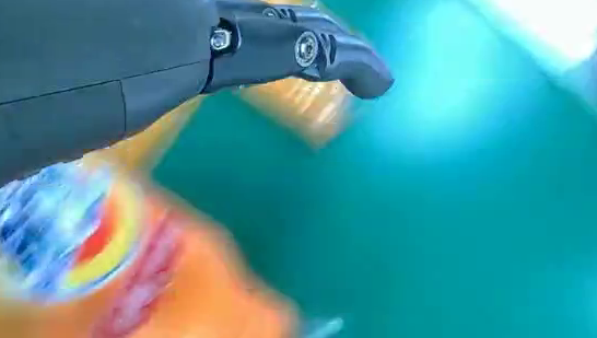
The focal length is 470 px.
Operator: How far from the camera would you say the surface at <337, 4> is? Answer in centimeters. Number only.
Robot: 48.5
Operator: Of the surface at <350, 15> and the surface at <312, 304>, is the latter farther from the camera?
Robot: No.
Operator: How much distance separates the camera from the surface at <261, 269>? Answer in centimeters. Number only.
Robot: 29.2
Operator: What depth would a depth sensor at the camera report for the surface at <327, 307>? Answer in centimeters. Number only.
Robot: 30.4
